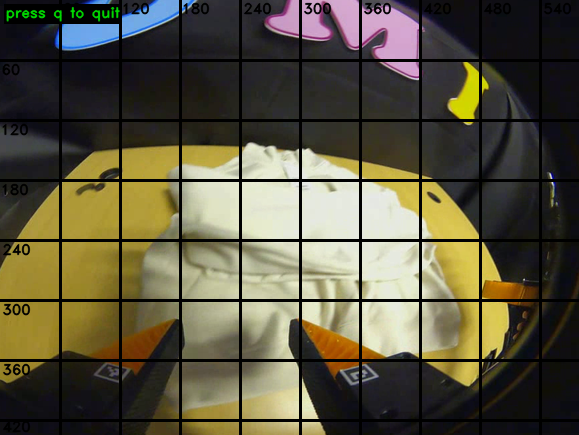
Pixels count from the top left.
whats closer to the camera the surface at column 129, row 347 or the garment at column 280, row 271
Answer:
The surface at column 129, row 347
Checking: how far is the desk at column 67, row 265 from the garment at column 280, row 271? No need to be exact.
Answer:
12 inches
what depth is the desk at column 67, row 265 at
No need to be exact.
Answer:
6 inches
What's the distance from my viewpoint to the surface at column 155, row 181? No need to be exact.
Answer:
13 inches
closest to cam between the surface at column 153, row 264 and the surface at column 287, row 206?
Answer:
The surface at column 153, row 264
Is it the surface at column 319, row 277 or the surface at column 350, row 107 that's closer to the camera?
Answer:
The surface at column 319, row 277
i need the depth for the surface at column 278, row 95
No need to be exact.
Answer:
14 inches
